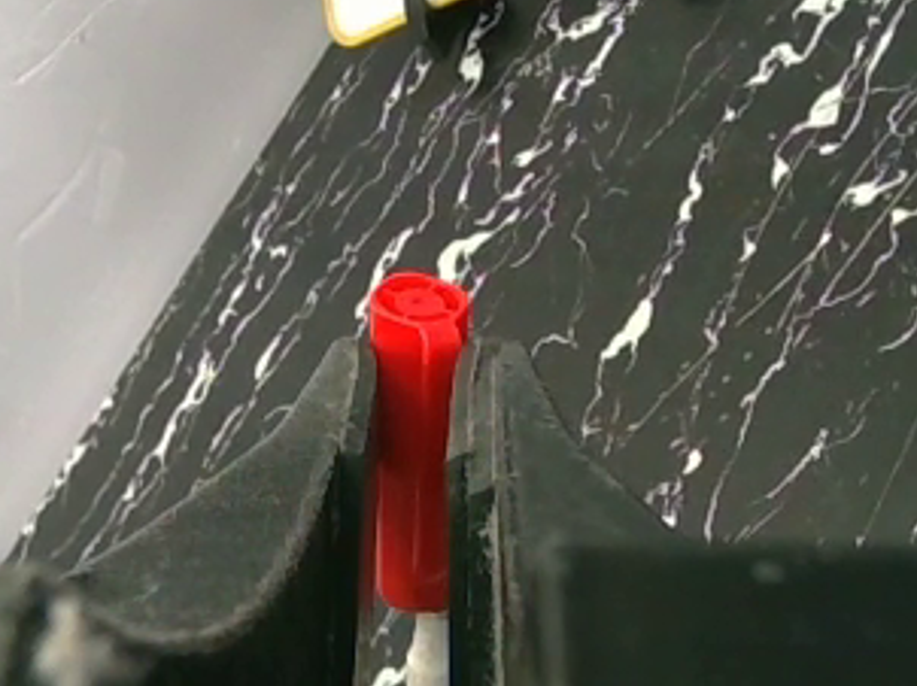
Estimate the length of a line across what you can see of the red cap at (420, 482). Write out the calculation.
Real size ≈ 4.4 cm
Opposite edges: (420, 274), (420, 611)
Size in pixels = 611 − 274 = 337 px
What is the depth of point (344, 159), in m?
0.685
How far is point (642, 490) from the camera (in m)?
0.402
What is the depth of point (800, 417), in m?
0.376
